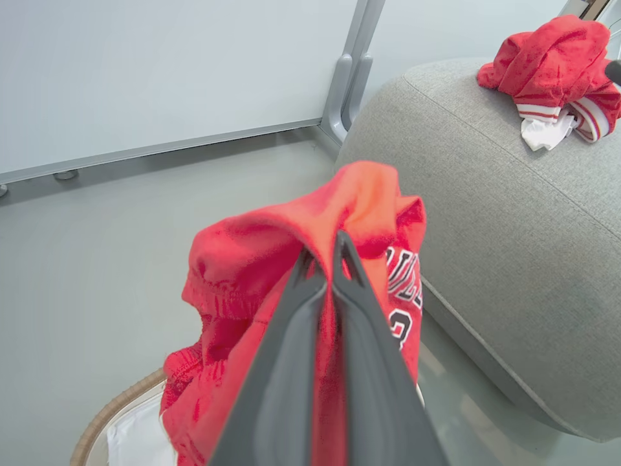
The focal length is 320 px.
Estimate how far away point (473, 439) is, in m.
0.460
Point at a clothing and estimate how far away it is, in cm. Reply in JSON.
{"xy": [546, 70], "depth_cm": 33.8}
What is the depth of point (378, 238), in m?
0.111
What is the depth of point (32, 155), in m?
0.458
